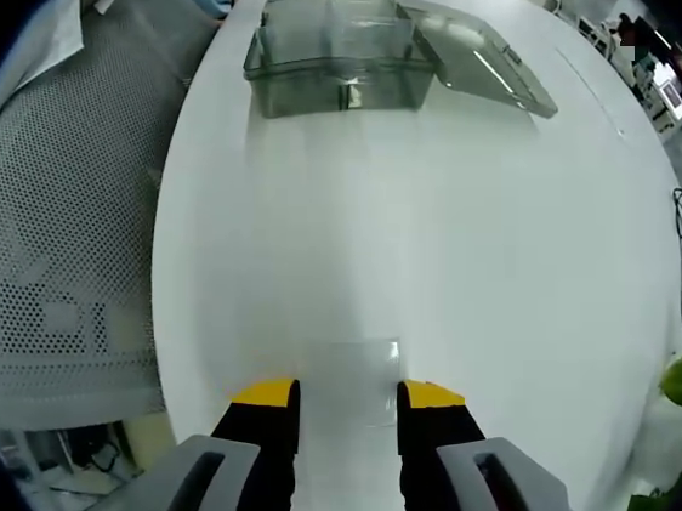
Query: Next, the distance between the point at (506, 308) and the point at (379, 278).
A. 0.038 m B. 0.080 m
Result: B.
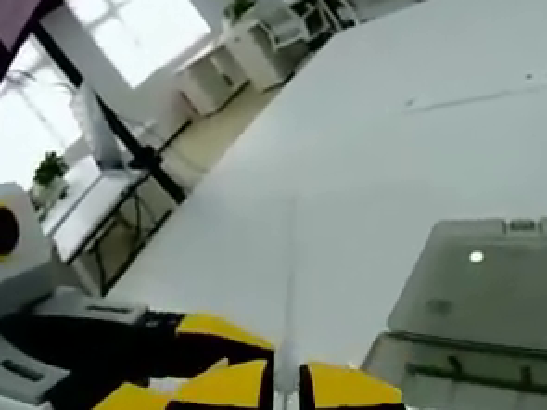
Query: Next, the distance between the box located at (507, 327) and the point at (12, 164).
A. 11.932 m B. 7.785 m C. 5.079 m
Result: C.
